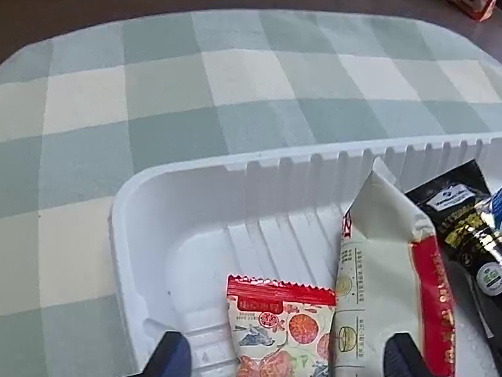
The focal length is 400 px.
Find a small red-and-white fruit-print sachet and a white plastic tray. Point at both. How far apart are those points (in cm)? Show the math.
Small red-and-white fruit-print sachet: pixel (279, 365), depth ≈ 14.7 cm
White plastic tray: pixel (145, 240), depth ≈ 15.6 cm
Gap in the image plane ≈ 7.3 cm
Depth gap = 15.6 - 14.7 = 0.9 cm
Total distance = sqrt(gap in the image plane^2 + depth gap^2) = sqrt(7.3^2 + 0.9^2) = 7.4 cm
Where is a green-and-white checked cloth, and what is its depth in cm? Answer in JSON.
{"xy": [42, 137], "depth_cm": 19.8}
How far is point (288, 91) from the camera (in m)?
0.255
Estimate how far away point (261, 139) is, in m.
0.230
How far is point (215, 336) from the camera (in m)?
0.163
